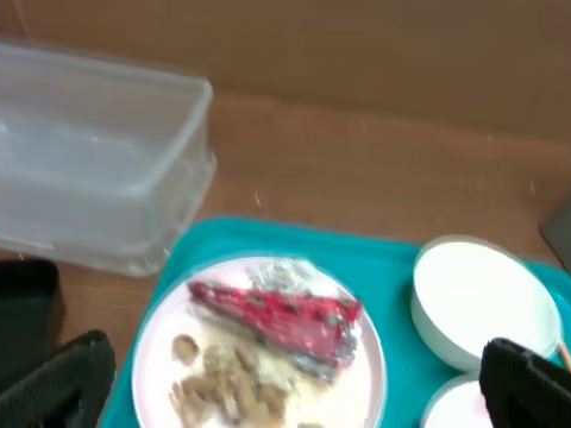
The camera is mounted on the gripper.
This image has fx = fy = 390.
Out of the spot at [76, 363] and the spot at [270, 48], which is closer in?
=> spot at [76, 363]
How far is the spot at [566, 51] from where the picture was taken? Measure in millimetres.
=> 516
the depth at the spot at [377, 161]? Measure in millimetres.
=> 522
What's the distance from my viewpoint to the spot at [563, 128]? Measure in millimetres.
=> 594
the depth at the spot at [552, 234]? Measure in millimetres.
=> 433
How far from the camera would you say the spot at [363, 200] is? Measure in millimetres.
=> 460
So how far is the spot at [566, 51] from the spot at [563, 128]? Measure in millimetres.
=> 130
